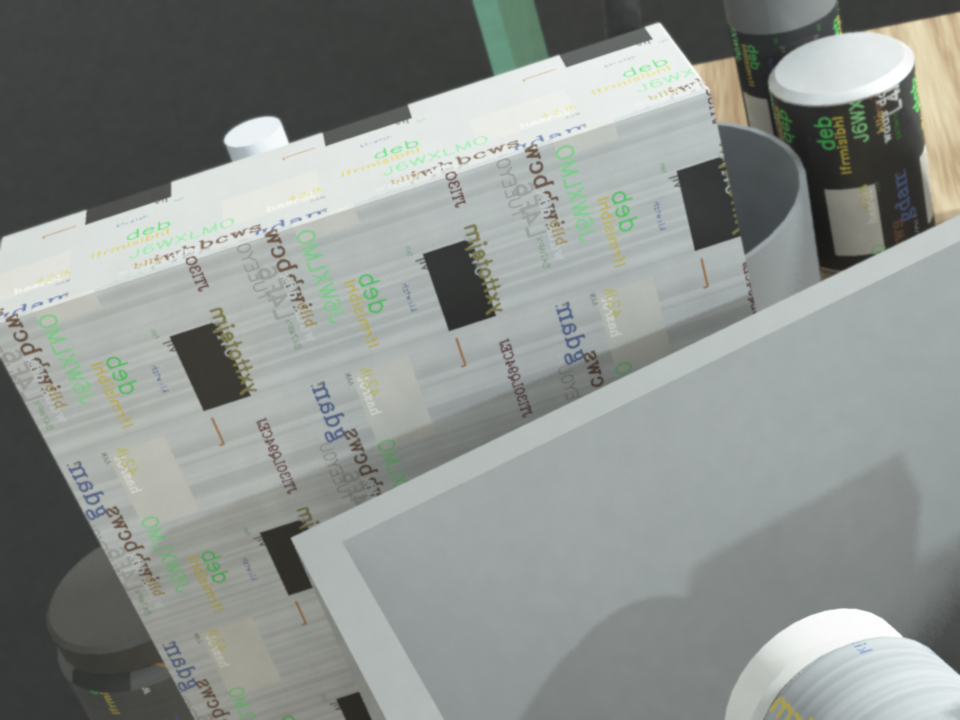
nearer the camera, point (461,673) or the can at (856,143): Point (461,673)
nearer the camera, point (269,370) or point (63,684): Point (269,370)
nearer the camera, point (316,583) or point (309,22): Point (316,583)
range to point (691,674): 0.51 meters
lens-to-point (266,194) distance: 0.48 meters
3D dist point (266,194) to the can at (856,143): 0.42 meters
